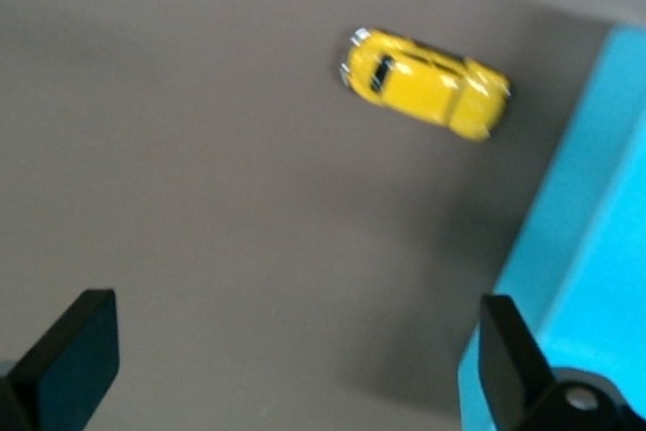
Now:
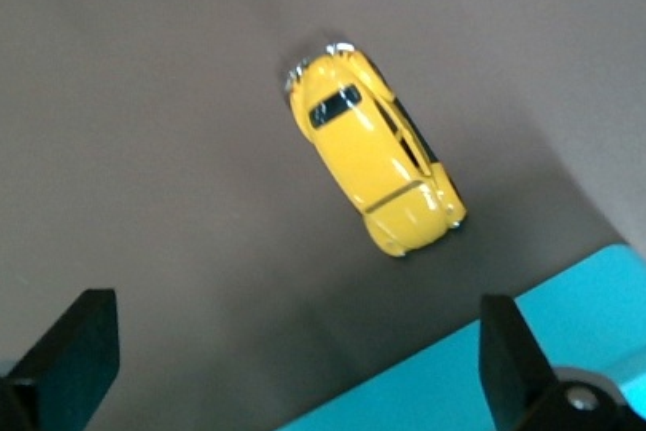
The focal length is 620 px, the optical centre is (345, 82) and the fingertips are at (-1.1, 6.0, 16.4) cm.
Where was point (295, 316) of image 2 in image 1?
[454, 209]
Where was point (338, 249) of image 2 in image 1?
[450, 156]
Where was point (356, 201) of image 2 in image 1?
[437, 121]
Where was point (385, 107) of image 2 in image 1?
[411, 52]
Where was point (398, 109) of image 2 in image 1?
[419, 46]
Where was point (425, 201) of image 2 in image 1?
[478, 91]
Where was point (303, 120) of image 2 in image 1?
[370, 95]
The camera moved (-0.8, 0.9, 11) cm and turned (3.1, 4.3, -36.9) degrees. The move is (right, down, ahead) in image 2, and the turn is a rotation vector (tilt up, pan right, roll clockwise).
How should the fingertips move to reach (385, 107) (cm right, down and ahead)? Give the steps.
Match in image 1: (411, 52)
Lens distortion: small
Without the rotation = (411, 52) rotated by (-3.1, -4.3, 36.9) degrees = (362, 114)
Shift in x = 362 - 385 = -23 px
Pixels from centre = 362 - 345 = 17 px
Depth = (focal length × move right - pixels from centre × move ahead) / shift = (620 × (-0.8) - 17 × 11) / (-23) = (-496 - 187) / (-23) = -683 / (-23) = 29.7 cm
Right of the camera = (x - centre x) × depth / focal length = (385 - 345) × 29.7 / 620 = 1.9 cm
Down from the camera = (y - centre y) × depth / focal length = (107 - 82) × 29.7 / 620 = 1.2 cm
From the fingertips = (right, down, depth) - fingertips = (1.9, 1.2, 29.7) - (-1.1, 6.0, 16.4) = (3.0, -4.8, 13.3) cm
Between the fingers? no
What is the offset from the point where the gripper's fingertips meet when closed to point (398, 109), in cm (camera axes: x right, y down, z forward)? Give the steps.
Match in image 1: (419, 46)
Lens distortion: small
Without the rotation = (419, 46) rotated by (-3.1, -4.3, 36.9) degrees = (372, 114)
Shift in x = 372 - 398 = -26 px
Pixels from centre = 372 - 345 = 27 px
Depth = (focal length × move right - pixels from centre × move ahead) / shift = (620 × (-0.8) - 27 × 11) / (-26) = (-496 - 297) / (-26) = -793 / (-26) = 30.5 cm
Right of the camera = (x - centre x) × depth / focal length = (398 - 345) × 30.5 / 620 = 2.6 cm
Down from the camera = (y - centre y) × depth / focal length = (109 - 82) × 30.5 / 620 = 1.3 cm
From the fingertips = (right, down, depth) - fingertips = (2.6, 1.3, 30.5) - (-1.1, 6.0, 16.4) = (3.7, -4.7, 14.1) cm
Between the fingers? no
